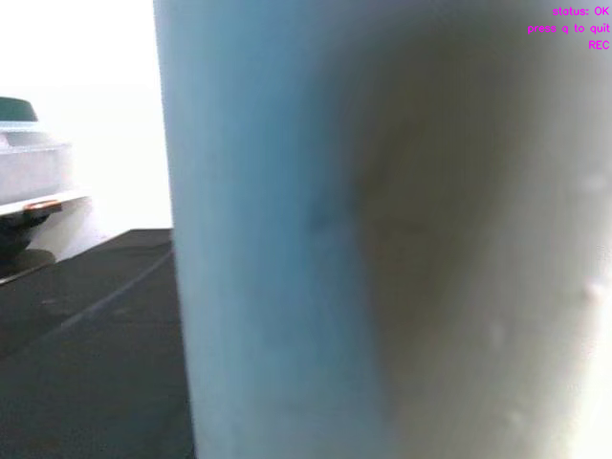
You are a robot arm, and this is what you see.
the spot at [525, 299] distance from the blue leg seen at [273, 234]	47 millimetres
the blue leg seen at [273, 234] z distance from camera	70 millimetres
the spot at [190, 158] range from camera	74 millimetres
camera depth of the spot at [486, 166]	61 millimetres
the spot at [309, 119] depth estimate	61 millimetres
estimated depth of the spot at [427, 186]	62 millimetres
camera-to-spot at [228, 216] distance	73 millimetres
